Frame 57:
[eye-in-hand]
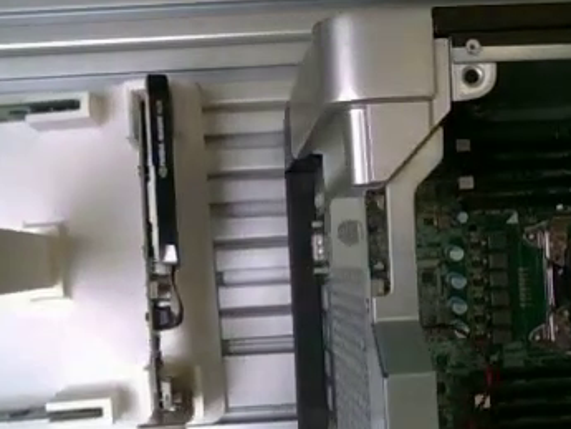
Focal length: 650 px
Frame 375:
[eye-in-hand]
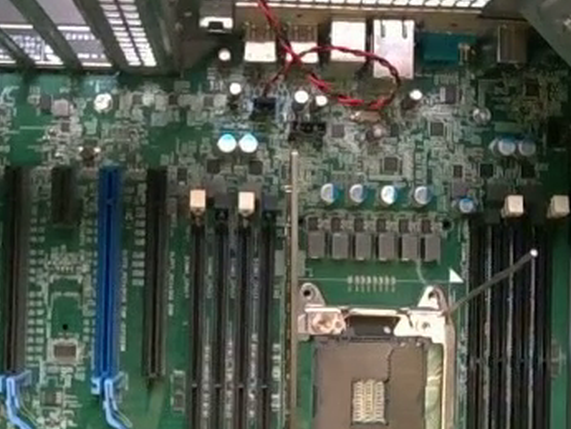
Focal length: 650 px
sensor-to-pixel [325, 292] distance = 12 in
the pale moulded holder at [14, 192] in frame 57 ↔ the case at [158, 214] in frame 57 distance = 5 in
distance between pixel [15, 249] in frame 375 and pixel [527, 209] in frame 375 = 9 in
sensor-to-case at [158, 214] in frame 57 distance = 12 in
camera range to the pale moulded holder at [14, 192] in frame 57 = 14 in
